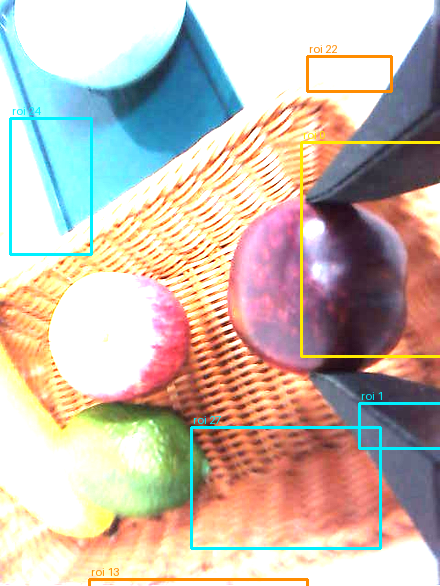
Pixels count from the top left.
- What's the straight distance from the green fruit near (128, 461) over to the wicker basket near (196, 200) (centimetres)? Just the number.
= 14.0
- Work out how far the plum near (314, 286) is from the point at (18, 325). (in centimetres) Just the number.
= 22.5
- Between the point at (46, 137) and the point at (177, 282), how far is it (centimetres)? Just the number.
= 17.8
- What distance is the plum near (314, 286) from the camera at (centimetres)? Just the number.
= 10.7
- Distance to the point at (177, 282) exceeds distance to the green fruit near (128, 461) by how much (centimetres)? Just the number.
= 6.0
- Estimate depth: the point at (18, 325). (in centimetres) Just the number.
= 26.9
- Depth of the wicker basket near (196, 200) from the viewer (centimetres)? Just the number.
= 23.0
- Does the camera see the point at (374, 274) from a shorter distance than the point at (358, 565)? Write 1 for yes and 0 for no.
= 1
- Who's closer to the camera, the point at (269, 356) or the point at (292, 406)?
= point at (269, 356)
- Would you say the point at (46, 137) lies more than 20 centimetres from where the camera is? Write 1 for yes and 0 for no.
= 1
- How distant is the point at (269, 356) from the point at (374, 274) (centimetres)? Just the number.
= 3.7
